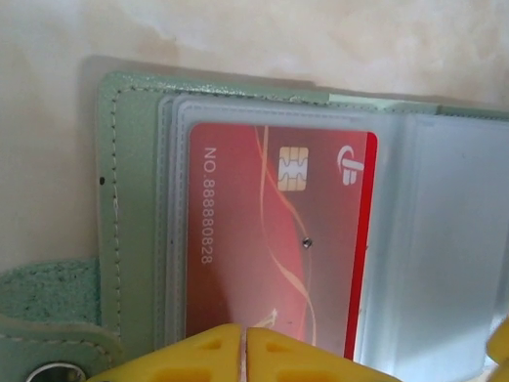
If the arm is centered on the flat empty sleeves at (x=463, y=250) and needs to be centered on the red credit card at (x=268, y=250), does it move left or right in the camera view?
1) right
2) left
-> 2) left
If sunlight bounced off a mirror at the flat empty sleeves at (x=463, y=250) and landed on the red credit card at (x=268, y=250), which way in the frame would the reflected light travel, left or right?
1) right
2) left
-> 2) left
